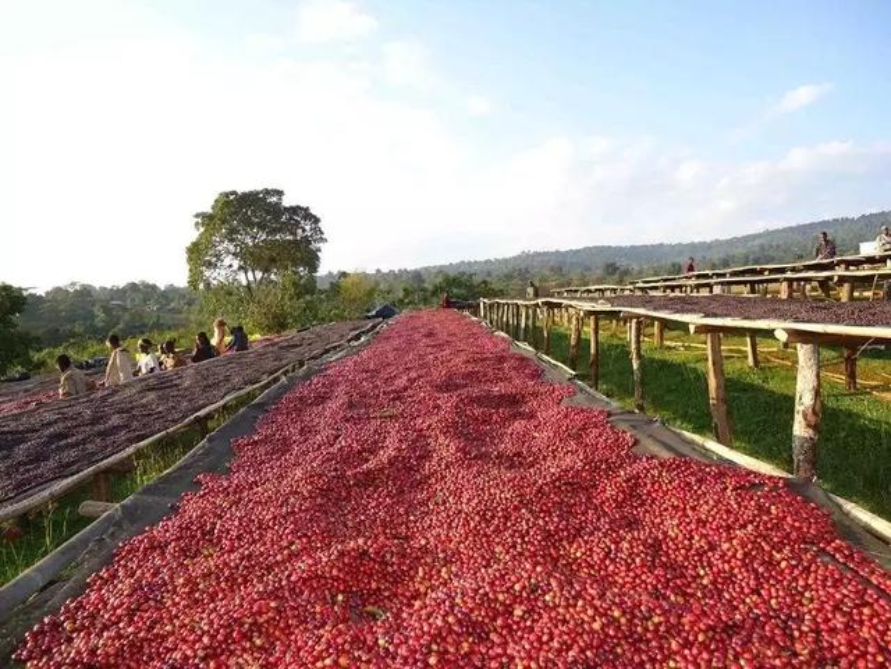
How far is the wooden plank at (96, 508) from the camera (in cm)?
459.8
